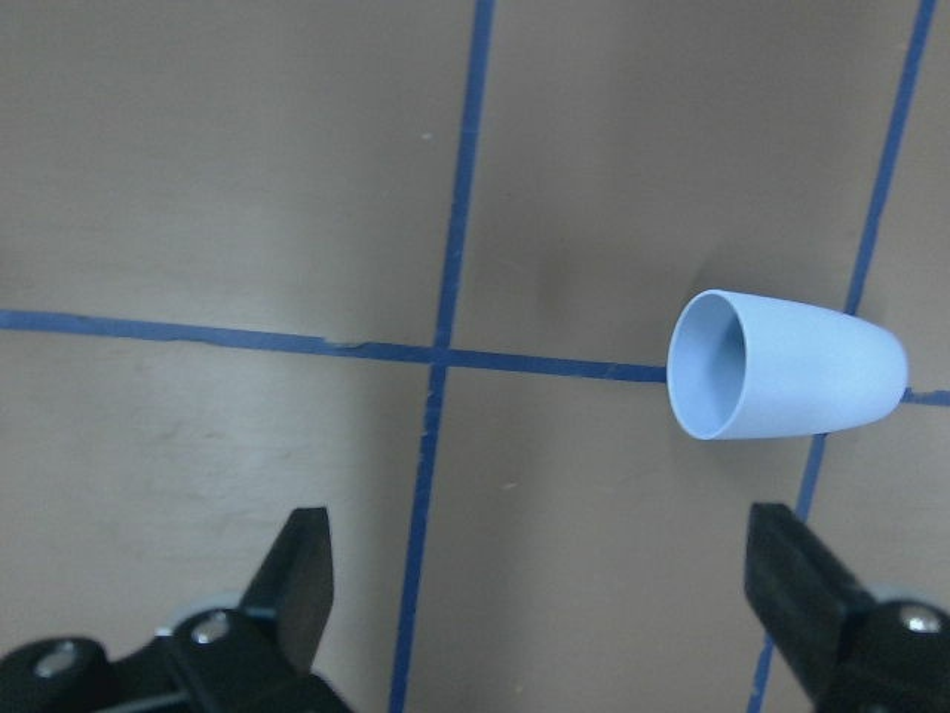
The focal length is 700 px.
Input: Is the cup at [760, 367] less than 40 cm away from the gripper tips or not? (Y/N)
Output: Y
